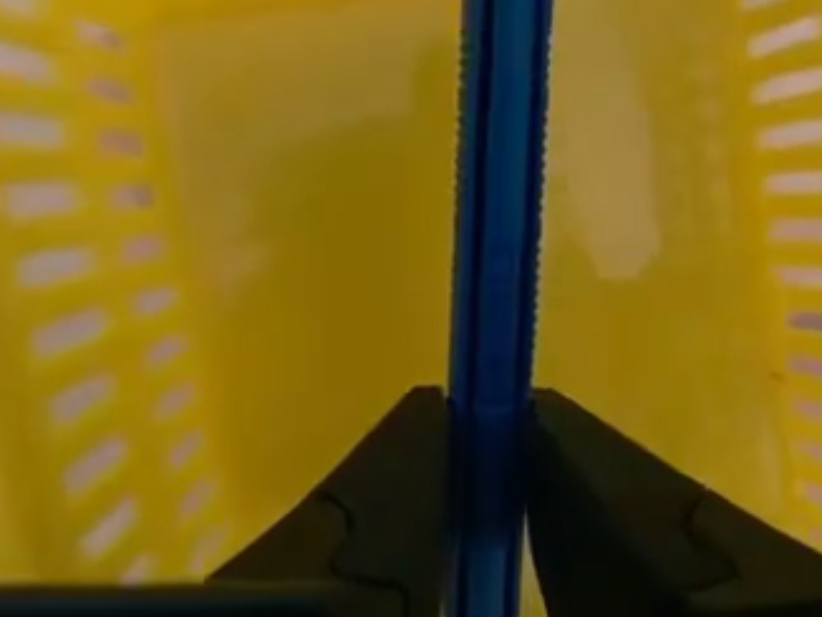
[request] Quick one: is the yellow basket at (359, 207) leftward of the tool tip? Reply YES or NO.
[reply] YES
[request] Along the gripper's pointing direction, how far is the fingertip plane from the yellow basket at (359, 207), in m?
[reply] 0.026 m
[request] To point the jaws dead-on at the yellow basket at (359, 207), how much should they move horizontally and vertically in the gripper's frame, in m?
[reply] 0.018 m left, then 0.024 m up
